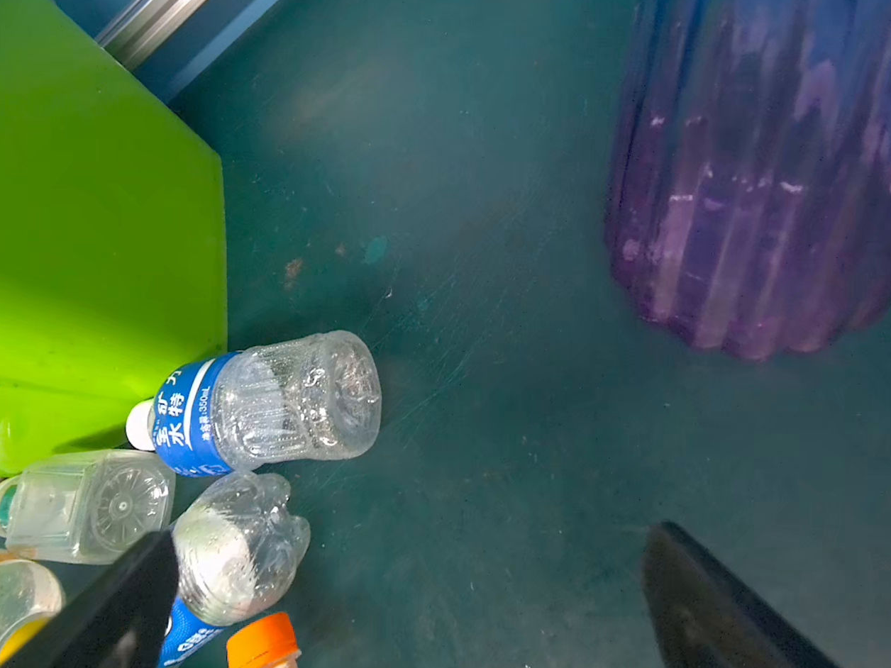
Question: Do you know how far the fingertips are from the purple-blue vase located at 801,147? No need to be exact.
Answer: 12 cm

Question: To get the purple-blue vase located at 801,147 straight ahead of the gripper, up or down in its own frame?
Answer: up

